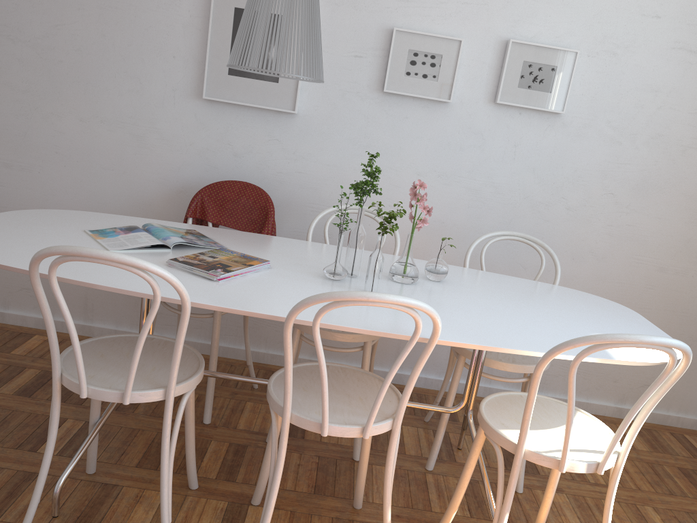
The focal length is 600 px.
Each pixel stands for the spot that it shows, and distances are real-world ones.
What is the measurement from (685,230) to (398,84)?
60.7 inches

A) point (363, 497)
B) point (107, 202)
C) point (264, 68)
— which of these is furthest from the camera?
point (107, 202)

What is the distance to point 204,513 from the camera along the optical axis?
1938mm

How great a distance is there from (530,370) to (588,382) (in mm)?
1066

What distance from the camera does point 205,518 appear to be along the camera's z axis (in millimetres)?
1912

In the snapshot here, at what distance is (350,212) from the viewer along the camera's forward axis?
2.60 m

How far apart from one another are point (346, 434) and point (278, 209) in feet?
5.08

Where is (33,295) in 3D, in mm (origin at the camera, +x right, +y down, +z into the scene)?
(-1592, 120, 3046)

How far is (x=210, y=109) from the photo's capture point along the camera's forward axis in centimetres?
279

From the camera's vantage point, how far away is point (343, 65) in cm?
273

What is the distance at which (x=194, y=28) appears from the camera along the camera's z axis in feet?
8.88

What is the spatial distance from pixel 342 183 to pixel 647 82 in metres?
1.45

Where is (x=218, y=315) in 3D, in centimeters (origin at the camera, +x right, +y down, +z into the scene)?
(-52, 17, 240)

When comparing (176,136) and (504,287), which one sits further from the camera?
(176,136)

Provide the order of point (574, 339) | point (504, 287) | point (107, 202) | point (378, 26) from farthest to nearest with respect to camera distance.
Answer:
point (107, 202) → point (378, 26) → point (504, 287) → point (574, 339)

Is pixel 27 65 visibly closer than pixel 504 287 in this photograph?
No

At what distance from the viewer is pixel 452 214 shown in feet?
9.50

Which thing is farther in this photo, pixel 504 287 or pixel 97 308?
pixel 97 308

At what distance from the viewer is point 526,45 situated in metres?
2.65

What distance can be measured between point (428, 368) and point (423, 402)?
0.68 feet

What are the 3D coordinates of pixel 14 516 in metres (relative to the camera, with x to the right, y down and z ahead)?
(-0.99, 0.73, 1.79)

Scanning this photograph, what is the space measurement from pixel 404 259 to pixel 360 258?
16 cm

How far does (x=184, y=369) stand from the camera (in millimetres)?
1755
